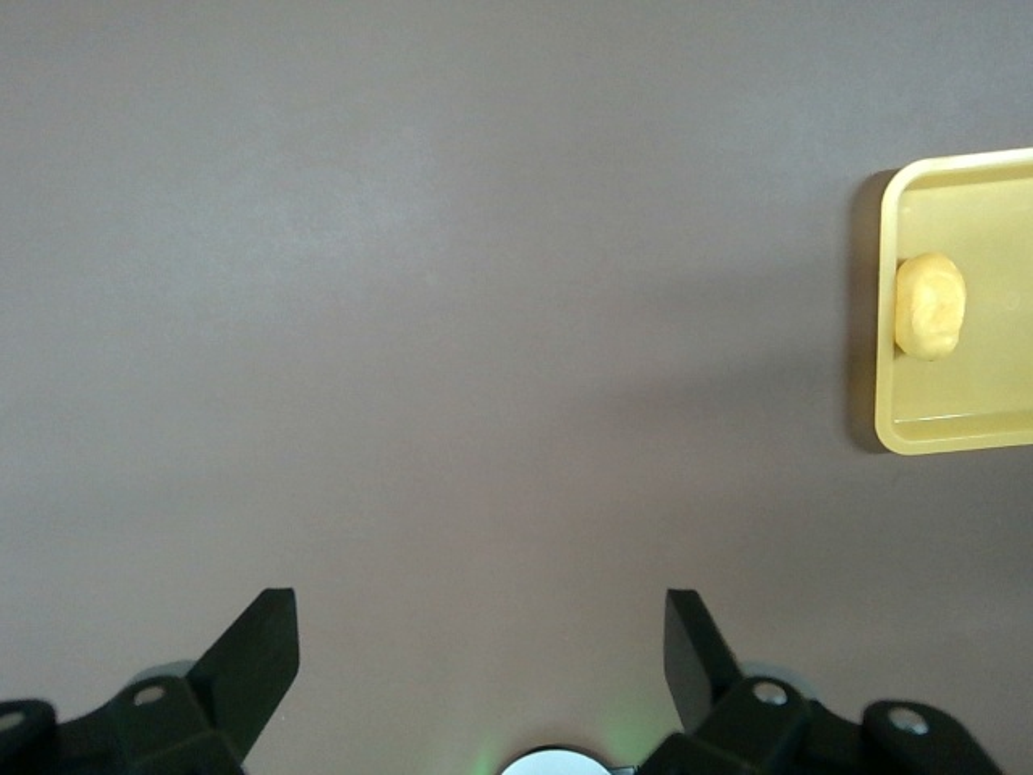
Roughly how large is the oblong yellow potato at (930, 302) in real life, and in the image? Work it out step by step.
Physical span ≈ 9.1 cm
Edges: (928, 359), (932, 252)
Span in the image = √((932 - 928)² + (359 - 252)²) = 107 px
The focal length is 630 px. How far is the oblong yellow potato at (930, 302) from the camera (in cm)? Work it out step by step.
Depth = focal length × physical span / span in the image = 630 × 9.1 / 107 = 53.6 cm
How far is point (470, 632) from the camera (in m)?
0.648
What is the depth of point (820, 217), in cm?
54.9
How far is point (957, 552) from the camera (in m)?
0.614
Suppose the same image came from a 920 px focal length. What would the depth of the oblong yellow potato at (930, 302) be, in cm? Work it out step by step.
Depth = focal length × physical span / span in the image = 920 × 9.1 / 107 = 78.2 cm
